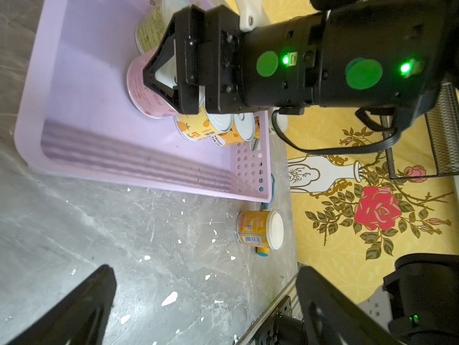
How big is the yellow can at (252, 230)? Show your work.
Actual size ≈ 9.1 cm
Endpoints: (236, 230), (283, 230)
Size in pixels = 283 − 236 = 47 px
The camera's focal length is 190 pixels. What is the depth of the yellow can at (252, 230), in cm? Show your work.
Depth = focal length × actual size / size in pixels = 190 × 9.1 / 47 = 36.8 cm
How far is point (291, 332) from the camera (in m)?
0.42
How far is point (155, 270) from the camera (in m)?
0.25
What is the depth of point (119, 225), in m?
0.22
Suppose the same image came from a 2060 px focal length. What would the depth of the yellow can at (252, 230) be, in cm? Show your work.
Depth = focal length × actual size / size in pixels = 2060 × 9.1 / 47 = 398.9 cm
